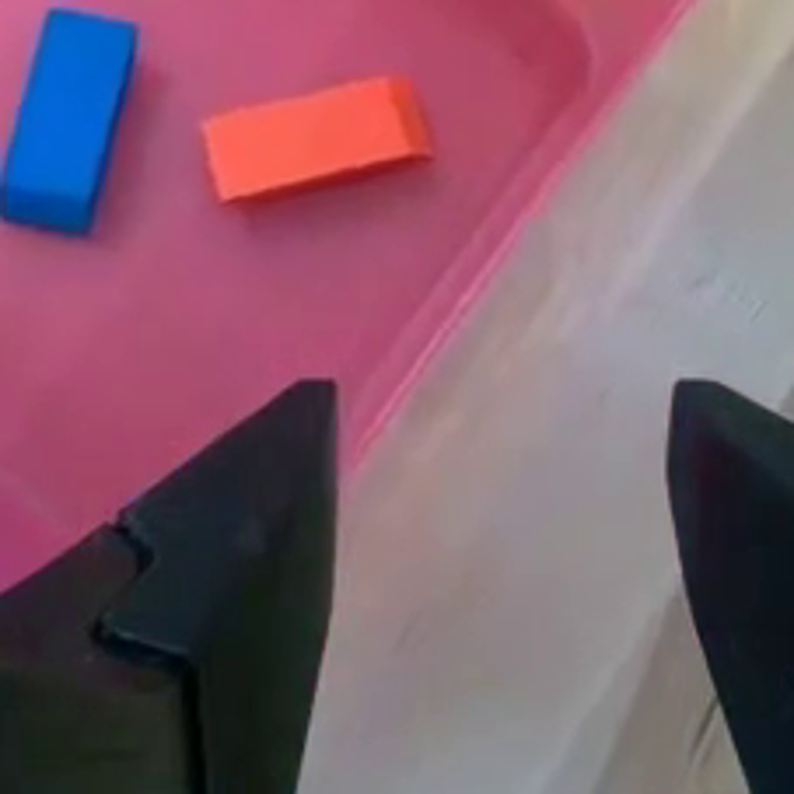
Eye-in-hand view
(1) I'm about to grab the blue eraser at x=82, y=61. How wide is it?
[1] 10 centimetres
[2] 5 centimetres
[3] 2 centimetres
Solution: [3]
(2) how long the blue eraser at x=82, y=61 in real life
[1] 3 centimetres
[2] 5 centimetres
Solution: [2]
